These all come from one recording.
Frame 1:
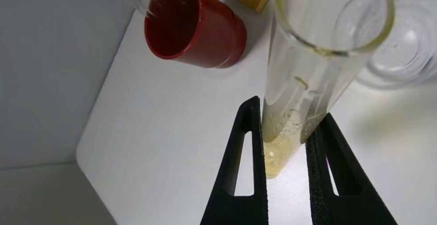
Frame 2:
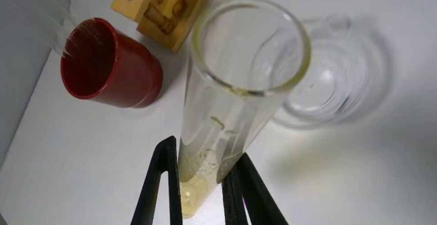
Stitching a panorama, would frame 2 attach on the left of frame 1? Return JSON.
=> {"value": "no"}
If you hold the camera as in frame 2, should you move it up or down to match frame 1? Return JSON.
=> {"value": "down"}
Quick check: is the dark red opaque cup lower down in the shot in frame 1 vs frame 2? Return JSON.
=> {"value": "no"}
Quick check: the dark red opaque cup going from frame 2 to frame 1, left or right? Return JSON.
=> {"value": "right"}
